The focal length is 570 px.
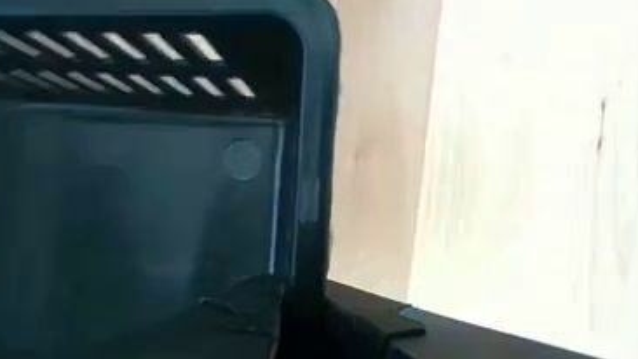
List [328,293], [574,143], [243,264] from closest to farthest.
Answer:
[328,293] → [243,264] → [574,143]

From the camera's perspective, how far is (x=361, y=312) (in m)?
0.080

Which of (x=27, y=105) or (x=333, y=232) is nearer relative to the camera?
(x=27, y=105)

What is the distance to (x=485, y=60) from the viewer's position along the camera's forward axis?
0.293 meters

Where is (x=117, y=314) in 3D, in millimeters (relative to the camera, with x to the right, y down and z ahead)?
(-87, 58, 232)

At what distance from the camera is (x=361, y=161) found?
29.6 cm

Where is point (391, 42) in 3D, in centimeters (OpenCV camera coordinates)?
(3.5, -6.9, 29.7)

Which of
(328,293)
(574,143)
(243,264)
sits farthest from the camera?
(574,143)

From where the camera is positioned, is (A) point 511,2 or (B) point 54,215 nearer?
(B) point 54,215

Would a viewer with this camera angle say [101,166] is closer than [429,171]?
Yes

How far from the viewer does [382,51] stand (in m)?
0.297

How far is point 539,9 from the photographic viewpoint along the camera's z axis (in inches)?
11.50

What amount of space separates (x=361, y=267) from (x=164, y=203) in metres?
0.112

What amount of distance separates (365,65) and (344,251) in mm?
96

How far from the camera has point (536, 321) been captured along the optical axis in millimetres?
286

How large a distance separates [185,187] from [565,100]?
0.185m

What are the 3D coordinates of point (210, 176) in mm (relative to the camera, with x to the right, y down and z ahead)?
(-45, -1, 228)

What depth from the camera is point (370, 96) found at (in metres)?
0.297

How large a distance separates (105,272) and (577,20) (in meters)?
0.249

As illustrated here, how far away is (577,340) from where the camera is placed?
0.284m

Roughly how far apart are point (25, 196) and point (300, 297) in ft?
0.626

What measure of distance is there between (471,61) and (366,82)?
0.051 metres

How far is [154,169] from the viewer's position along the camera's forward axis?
230 millimetres
